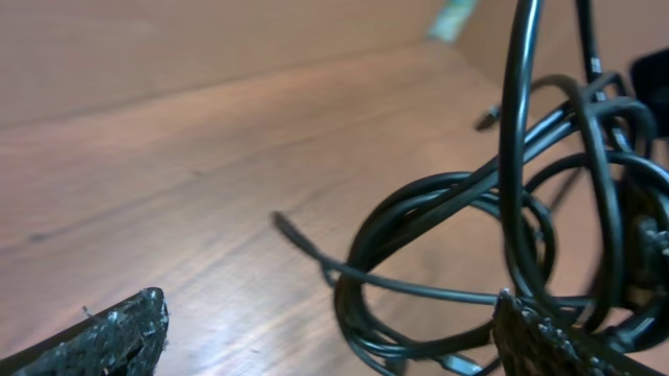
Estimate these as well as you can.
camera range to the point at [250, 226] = 44.0cm
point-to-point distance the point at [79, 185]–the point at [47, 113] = 11.8cm
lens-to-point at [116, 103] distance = 48.6cm
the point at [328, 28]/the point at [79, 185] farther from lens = The point at [328, 28]
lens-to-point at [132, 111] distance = 48.9cm
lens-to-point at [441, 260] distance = 49.7cm
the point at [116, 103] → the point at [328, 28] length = 38.3cm
